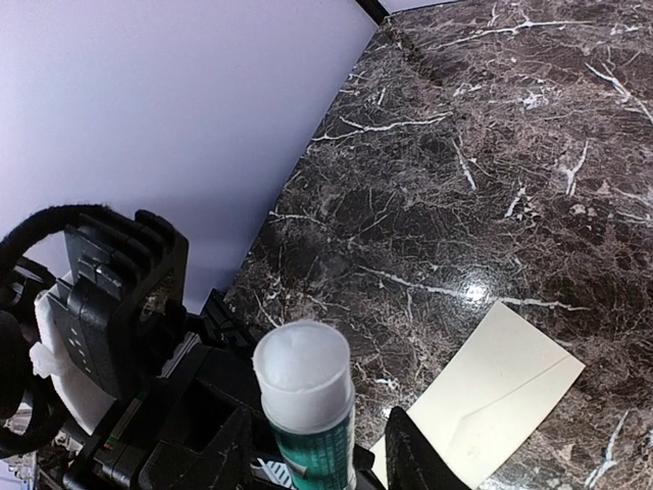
Along the viewing direction, how far away is the surface at (129, 53)? A rough figure will do. Answer in a sentence.
Answer:
The image puts the surface at (129, 53) at a depth of 455 millimeters.
Which is the more faraway one, the surface at (406, 423) or the surface at (503, 117)? Answer in a sentence.
Answer:
Depth comparison of the surface at (406, 423) and the surface at (503, 117): the farther is the surface at (503, 117).
Depth to the surface at (434, 282), please. A rough figure will do. Tell me briefly.
Answer:
The surface at (434, 282) is at a depth of 365 millimeters.
How much distance separates the camera from the surface at (537, 409)? A rough figure will do. Answer in a sentence.
Answer:
Along the camera's viewing axis, the surface at (537, 409) is 237 millimeters out.
camera distance: the surface at (96, 33) less than the surface at (491, 255)? Reply YES or NO.
Answer:
NO
What's the spatial distance between the surface at (537, 409) and the surface at (434, 282)? A rough figure will do. Answer in a sentence.
Answer:
Between the surface at (537, 409) and the surface at (434, 282), the distance is 175 millimeters.
